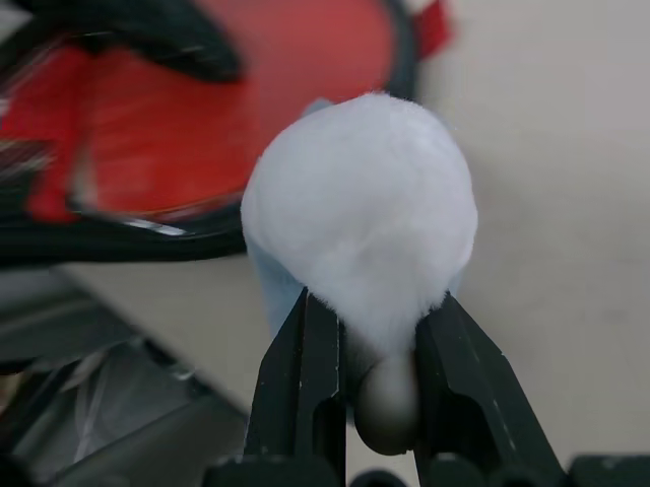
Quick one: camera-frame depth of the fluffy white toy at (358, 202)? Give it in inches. 2.8 inches or so.
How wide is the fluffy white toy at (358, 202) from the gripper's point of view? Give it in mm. About 40 millimetres, judging by the image.
